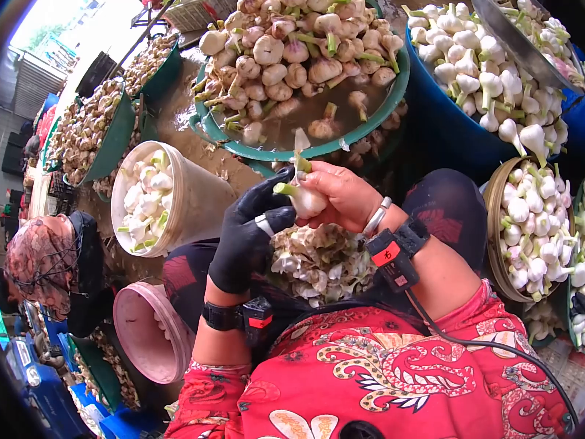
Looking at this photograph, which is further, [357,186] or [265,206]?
[265,206]

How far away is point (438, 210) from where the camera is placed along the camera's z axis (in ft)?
0.823

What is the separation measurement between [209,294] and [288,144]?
12.36 inches

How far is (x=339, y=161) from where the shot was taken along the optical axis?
1.788ft

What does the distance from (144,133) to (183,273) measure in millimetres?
825

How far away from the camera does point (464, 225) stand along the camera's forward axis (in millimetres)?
230

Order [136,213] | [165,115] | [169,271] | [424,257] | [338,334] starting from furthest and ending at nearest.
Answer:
[165,115]
[136,213]
[169,271]
[338,334]
[424,257]

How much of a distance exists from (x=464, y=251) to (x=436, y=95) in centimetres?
35.8

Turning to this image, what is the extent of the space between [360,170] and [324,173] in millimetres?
315

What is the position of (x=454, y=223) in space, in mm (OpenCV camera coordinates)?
(211, 7, 239)

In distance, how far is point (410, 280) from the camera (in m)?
0.207

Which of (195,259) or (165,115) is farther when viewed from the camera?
(165,115)

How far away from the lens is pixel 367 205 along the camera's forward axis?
249mm

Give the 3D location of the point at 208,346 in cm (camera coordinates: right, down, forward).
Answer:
(-11.6, 17.0, 25.0)

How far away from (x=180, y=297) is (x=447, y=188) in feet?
1.477

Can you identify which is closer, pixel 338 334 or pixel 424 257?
pixel 424 257

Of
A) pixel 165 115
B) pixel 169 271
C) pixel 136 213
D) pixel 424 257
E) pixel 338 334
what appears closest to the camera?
pixel 424 257

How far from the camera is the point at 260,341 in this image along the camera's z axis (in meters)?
0.269

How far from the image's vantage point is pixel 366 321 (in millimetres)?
286

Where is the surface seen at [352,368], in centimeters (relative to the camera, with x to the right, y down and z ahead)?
(5.5, 14.5, 17.6)

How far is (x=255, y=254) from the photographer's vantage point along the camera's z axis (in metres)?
0.257

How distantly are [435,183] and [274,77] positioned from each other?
0.333 m

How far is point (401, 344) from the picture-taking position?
21.2 cm
